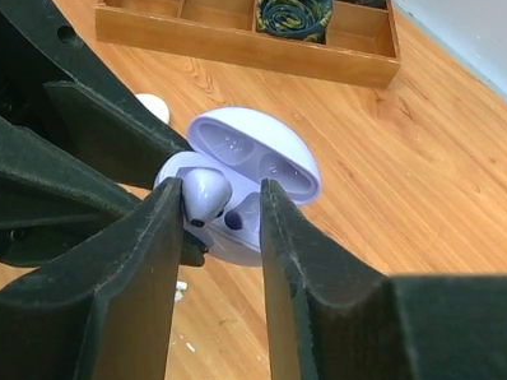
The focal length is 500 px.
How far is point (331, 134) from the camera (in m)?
0.542
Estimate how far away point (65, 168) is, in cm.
15.3
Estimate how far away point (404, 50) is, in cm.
65.3
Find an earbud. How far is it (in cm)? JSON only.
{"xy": [208, 188], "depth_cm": 15.0}
